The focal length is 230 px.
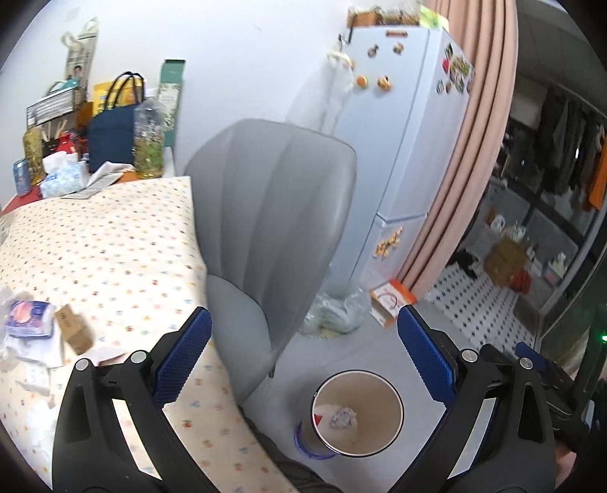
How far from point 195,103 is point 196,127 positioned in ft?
0.35

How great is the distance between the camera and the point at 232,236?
61.4 centimetres

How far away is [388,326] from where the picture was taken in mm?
1184

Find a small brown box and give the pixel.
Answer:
(74, 334)

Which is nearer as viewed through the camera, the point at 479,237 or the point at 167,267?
the point at 167,267

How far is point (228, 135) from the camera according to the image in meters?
0.56

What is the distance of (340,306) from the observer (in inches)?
38.66

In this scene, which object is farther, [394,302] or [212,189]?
[394,302]

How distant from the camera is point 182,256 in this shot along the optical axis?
29.8 cm

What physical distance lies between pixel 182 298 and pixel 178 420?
143mm

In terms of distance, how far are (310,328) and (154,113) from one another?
1013 millimetres

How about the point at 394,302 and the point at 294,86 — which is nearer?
the point at 294,86

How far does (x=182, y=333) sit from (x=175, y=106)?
0.92m

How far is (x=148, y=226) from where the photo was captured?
33.1 cm

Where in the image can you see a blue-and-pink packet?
(29, 319)

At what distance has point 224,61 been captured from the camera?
2.290ft

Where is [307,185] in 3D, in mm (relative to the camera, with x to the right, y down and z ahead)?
(10, -120, 475)

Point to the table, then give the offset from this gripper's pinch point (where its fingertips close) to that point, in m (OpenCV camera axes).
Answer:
[114, 247], offset (-0.287, -0.029, 0.139)

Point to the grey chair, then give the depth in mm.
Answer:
[277, 243], 535 mm

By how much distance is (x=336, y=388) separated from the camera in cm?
54.9

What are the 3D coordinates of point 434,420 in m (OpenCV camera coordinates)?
(0.618, 0.833, 0.720)
